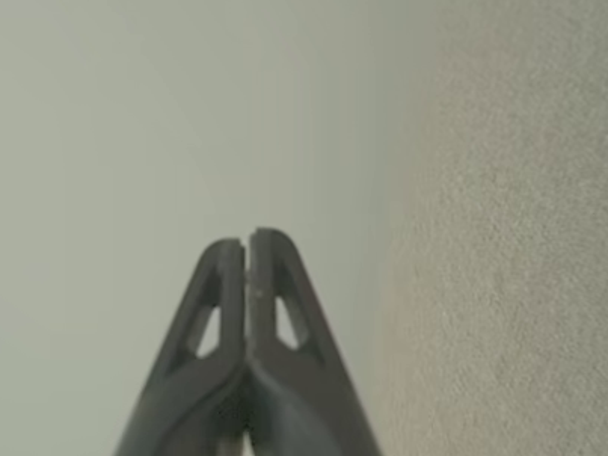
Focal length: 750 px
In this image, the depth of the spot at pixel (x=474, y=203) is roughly 313 mm.
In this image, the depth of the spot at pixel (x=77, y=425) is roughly 917 mm.
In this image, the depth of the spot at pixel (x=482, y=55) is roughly 302 mm.
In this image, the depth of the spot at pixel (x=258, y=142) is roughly 766 mm.
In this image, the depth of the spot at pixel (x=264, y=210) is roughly 801 mm.
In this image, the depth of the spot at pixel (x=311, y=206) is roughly 807 mm.
